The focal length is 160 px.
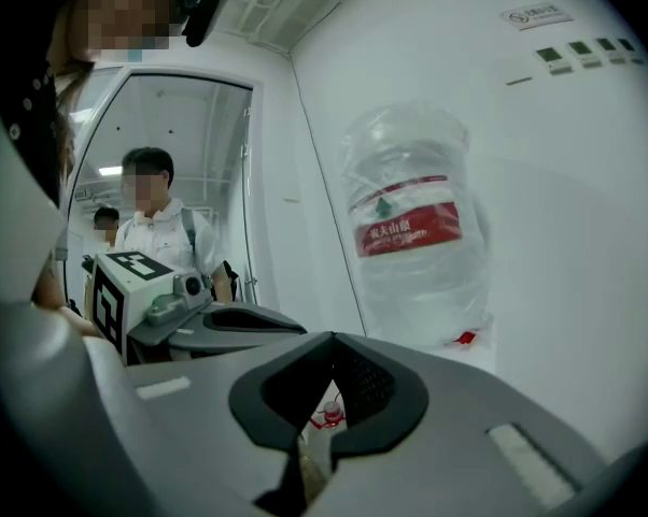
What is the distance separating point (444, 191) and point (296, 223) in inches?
28.61

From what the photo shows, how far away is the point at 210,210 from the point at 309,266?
4159mm

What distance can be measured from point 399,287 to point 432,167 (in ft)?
0.632

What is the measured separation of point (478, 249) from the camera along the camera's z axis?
190mm

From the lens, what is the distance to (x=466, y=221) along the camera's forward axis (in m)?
0.192

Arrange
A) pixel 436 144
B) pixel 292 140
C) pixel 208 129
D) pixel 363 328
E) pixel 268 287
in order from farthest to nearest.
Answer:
pixel 208 129, pixel 292 140, pixel 268 287, pixel 363 328, pixel 436 144

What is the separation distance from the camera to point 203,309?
13.3 centimetres

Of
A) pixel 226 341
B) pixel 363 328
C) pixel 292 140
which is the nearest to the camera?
pixel 226 341

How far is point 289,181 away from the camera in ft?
2.770

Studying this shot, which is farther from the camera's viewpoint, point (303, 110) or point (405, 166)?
point (303, 110)

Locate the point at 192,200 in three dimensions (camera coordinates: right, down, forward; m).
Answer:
(-3.231, -1.380, 3.247)

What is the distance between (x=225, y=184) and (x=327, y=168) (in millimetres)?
3842

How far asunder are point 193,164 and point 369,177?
402.7cm

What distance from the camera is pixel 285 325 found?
0.127 metres

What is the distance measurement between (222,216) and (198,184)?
39.15 inches

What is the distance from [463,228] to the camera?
0.190 m

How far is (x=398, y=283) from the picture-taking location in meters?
0.235

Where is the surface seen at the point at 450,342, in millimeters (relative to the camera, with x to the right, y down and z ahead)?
(217, 149, 218)

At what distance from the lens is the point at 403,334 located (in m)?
0.263

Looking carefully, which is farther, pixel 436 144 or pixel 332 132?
pixel 332 132

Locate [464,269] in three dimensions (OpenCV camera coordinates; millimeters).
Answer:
(204, 17, 188)

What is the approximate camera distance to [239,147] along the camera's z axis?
8.262 feet

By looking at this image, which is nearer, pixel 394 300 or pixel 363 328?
pixel 394 300
